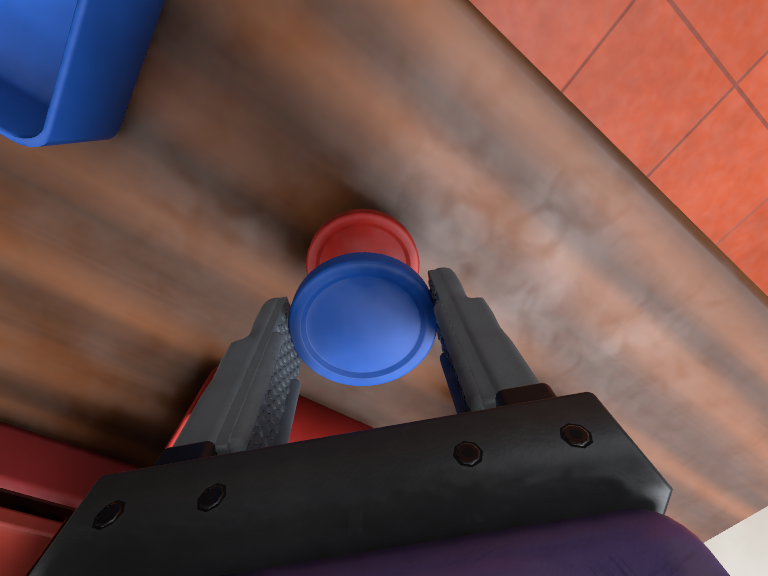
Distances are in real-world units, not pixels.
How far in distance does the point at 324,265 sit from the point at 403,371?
2.27 inches

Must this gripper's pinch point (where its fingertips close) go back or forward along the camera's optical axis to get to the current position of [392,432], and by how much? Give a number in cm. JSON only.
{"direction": "back", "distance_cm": 8.9}

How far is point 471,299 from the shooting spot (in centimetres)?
11.8

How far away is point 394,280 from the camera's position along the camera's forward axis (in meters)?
0.13

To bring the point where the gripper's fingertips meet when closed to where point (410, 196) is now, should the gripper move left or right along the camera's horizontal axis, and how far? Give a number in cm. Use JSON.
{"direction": "right", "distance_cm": 2.3}

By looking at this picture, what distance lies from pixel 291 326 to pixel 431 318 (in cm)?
5.6

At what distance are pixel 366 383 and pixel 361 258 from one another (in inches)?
2.29

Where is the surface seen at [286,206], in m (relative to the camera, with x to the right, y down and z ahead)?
(-0.052, -0.043, 0.186)

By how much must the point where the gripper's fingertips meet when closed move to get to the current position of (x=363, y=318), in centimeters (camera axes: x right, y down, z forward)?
(0.1, 0.2, -1.3)

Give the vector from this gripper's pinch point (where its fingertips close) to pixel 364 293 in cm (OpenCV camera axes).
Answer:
(0.1, -0.8, -1.8)

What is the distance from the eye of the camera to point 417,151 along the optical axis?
0.582ft

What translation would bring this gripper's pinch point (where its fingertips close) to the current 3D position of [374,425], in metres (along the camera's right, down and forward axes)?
(0.002, 0.093, 0.109)

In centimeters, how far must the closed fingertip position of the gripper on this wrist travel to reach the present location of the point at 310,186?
7.5

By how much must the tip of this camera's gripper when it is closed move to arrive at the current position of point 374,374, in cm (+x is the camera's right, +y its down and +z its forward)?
(0.5, 2.8, -0.1)

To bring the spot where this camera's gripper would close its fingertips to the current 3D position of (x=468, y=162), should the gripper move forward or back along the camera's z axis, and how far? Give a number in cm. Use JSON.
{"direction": "forward", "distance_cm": 2.8}

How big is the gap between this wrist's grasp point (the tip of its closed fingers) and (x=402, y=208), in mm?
68

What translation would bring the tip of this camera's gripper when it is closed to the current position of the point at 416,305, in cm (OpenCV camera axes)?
(2.2, -0.3, -1.5)

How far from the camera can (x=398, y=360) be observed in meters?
0.15

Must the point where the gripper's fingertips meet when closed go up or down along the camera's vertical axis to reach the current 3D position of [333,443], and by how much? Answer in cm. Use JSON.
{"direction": "down", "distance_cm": 1.8}

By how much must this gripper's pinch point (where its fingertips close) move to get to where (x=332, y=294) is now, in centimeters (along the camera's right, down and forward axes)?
(-1.1, -0.8, -1.9)
